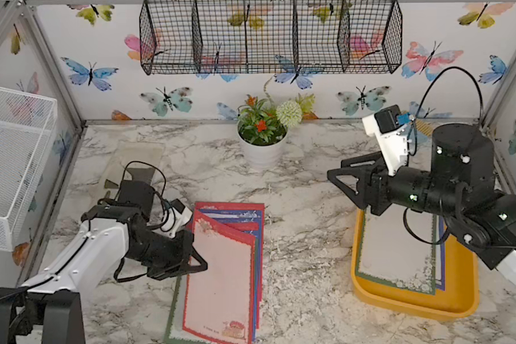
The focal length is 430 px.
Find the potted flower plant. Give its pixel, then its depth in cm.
(263, 125), 101.6 cm
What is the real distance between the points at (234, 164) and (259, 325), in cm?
42.3
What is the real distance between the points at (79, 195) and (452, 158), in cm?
88.7
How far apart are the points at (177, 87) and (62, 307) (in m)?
0.839
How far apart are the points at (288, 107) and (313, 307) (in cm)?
45.2
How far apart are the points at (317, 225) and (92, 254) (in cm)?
58.5
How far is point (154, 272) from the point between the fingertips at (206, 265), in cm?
10.7
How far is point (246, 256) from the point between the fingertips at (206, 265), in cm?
13.5
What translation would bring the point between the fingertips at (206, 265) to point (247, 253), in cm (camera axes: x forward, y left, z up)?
11.1, -7.8, 0.2
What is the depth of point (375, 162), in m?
0.621
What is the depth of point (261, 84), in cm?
105.3
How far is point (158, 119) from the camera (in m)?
1.272
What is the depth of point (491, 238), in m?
0.500
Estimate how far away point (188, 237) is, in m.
0.783
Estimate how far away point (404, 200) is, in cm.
60.1
